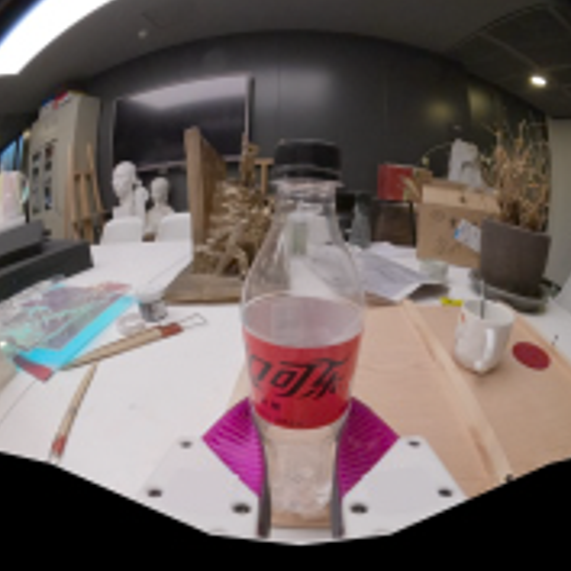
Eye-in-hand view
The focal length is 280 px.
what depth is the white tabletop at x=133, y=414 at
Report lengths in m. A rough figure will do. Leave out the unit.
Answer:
0.27
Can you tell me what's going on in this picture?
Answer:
A gripper with magenta pads is around a clear bottle with a red label at a cluttered art-studio table, with tools, a white mug, dried plants and white busts around it.
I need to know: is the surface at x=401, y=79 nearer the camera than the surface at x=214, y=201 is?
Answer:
No
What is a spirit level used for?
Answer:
It is used to check whether a surface is perfectly horizontal or vertical.
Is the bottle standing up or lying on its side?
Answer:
The bottle is standing upright.
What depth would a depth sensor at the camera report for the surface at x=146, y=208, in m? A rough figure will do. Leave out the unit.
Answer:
2.42
